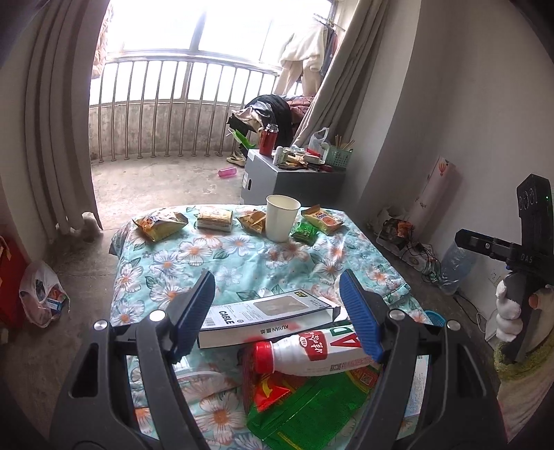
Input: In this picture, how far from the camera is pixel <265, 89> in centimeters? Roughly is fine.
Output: 201 centimeters
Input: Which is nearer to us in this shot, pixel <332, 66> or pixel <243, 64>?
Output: Pixel <332, 66>
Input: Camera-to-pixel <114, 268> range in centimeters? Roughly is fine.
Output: 77 centimeters
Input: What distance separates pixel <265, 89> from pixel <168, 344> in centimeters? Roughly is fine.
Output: 245 centimeters
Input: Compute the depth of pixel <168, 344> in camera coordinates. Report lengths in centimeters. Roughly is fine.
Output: 6 centimeters
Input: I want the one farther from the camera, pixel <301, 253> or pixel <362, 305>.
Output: Pixel <301, 253>
